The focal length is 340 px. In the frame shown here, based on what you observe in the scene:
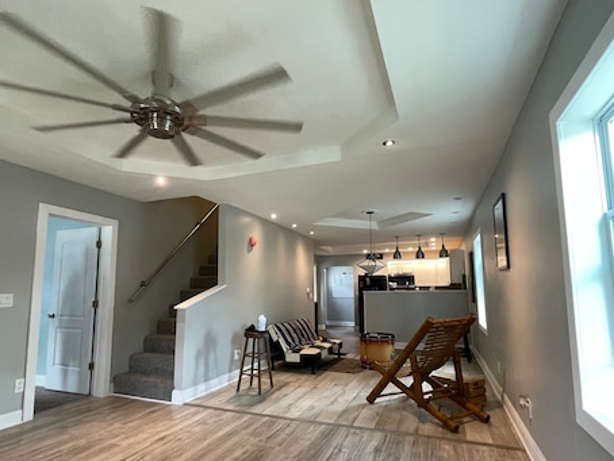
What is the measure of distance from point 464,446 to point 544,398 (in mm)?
808

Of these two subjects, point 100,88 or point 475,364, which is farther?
point 475,364

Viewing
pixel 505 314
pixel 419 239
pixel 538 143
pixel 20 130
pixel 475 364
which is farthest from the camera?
pixel 419 239

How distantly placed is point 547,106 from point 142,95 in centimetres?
238

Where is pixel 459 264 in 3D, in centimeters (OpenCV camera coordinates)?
(387, 90, 877)

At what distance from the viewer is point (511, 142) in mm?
2743

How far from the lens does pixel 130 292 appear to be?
419 cm

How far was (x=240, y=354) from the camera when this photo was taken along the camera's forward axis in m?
4.68

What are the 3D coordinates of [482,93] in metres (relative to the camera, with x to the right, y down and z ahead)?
(1.08, -0.83, 2.21)

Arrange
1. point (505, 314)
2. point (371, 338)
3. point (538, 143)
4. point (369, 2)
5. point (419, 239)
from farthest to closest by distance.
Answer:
1. point (419, 239)
2. point (371, 338)
3. point (505, 314)
4. point (538, 143)
5. point (369, 2)

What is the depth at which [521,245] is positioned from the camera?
2423 millimetres

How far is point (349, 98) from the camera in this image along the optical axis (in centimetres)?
239

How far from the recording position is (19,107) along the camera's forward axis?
2.42 meters

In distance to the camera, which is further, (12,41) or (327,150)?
(327,150)

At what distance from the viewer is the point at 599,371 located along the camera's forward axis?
4.80 ft

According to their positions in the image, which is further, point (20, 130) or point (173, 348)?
point (173, 348)

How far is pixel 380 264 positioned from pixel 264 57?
5.81m

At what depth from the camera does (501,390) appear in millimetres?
3416

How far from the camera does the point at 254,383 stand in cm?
433

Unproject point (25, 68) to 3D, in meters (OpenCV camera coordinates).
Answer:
(-1.64, -0.93, 2.00)

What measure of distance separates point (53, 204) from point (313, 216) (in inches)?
136

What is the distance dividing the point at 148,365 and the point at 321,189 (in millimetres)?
2992

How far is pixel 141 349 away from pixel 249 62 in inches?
151
